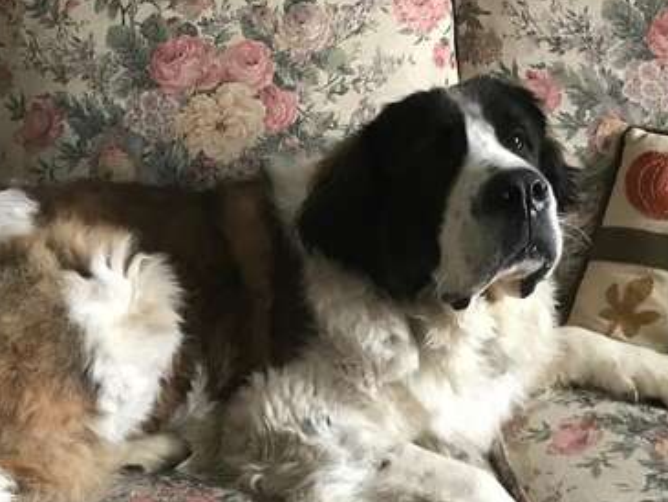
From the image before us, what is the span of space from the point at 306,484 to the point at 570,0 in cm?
116

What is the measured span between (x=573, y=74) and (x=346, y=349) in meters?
0.81

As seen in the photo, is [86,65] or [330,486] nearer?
[330,486]

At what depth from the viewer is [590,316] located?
220 cm

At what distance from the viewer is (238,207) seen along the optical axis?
2028 mm

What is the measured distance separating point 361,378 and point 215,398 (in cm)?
25

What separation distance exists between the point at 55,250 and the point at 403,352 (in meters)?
0.58

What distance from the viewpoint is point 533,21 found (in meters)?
2.31

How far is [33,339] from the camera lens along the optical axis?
1.70 metres

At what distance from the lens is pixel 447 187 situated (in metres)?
1.74

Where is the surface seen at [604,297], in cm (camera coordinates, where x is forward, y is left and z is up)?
(220, -50, -9)

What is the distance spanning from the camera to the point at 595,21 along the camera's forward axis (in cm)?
232

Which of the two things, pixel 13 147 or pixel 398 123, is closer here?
pixel 398 123

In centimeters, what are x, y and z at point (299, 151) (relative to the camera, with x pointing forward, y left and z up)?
(220, 7, 19)

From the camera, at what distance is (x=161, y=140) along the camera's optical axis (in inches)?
85.5

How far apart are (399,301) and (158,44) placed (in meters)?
0.71

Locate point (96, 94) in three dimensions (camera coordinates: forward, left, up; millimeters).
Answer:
(2164, 453, 299)

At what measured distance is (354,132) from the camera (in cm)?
209

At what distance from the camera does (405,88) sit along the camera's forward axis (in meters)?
2.24

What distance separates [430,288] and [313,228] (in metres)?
0.21

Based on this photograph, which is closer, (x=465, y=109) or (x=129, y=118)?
(x=465, y=109)
